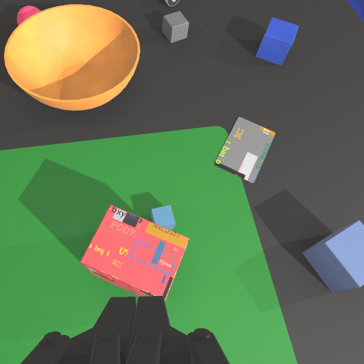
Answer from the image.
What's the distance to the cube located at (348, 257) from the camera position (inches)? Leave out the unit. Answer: 12.4
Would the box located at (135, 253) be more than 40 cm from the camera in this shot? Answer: No.
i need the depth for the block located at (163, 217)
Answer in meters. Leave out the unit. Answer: 0.338
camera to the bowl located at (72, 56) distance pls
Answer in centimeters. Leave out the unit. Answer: 43.9
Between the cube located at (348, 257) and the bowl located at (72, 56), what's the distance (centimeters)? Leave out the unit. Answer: 42.6
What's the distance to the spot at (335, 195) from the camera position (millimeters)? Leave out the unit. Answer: 400
